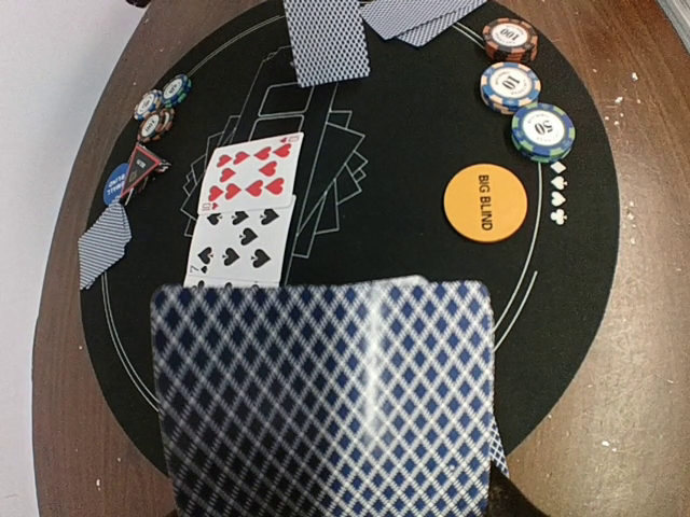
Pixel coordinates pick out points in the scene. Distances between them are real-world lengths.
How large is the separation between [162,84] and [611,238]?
45.7cm

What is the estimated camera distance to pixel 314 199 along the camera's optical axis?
9.29 inches

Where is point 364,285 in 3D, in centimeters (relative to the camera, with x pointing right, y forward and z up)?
(0.2, 6.1, -0.3)

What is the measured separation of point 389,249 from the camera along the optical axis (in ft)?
0.692

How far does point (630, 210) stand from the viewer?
0.171m

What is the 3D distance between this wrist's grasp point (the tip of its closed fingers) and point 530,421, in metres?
0.119

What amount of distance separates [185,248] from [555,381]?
10.60 inches

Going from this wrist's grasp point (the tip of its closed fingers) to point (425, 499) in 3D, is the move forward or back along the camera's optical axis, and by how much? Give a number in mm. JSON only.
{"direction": "back", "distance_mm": 34}

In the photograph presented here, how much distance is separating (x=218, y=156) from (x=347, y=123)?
0.368 feet

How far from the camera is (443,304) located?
63 millimetres

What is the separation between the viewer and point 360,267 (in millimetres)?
214

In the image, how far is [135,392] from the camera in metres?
0.251

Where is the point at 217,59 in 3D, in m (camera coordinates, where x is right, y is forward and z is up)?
(-0.145, 0.321, 0.222)

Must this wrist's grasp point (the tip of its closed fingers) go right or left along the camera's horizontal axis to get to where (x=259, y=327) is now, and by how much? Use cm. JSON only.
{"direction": "left", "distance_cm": 1.6}

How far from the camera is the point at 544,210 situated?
7.35 inches

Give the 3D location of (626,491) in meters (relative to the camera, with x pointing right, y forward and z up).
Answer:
(0.151, 0.136, -0.123)

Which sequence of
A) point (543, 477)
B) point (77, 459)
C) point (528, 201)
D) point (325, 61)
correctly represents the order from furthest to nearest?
1. point (77, 459)
2. point (325, 61)
3. point (528, 201)
4. point (543, 477)

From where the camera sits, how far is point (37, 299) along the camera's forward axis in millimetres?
346

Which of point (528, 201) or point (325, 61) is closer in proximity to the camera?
point (528, 201)

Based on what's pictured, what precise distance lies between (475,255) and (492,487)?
14.5 cm

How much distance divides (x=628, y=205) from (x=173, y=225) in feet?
1.087

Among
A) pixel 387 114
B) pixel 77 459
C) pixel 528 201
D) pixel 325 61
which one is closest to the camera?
pixel 528 201

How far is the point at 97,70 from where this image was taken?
0.408 metres

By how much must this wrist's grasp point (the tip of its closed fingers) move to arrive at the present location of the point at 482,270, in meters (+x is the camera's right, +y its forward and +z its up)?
(0.069, 0.098, 0.052)

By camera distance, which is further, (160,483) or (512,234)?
(160,483)

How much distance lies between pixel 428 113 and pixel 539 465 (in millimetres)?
225

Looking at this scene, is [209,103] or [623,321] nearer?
[623,321]
